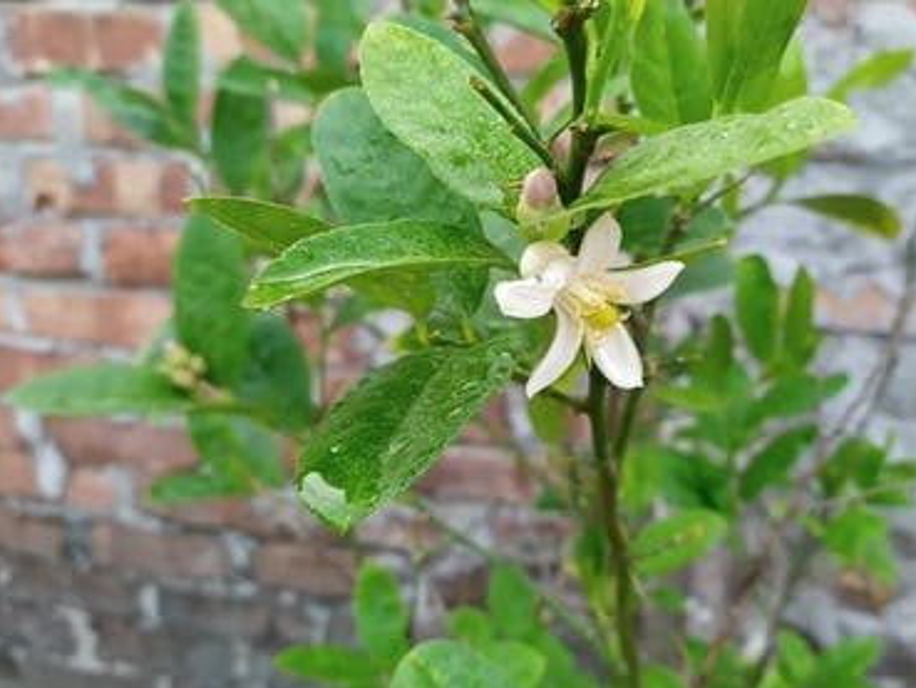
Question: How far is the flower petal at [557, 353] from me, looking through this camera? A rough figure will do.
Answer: Estimated at 0.50 m.

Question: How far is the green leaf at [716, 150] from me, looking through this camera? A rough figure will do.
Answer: Estimated at 0.44 m.

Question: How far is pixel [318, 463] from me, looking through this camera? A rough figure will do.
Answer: Estimated at 0.47 m.

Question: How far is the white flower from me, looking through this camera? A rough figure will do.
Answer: Estimated at 0.49 m.

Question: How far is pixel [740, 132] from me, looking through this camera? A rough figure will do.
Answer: Estimated at 0.44 m.

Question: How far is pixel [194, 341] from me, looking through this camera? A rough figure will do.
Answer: Estimated at 0.65 m.

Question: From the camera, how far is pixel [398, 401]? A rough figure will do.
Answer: Estimated at 0.48 m.

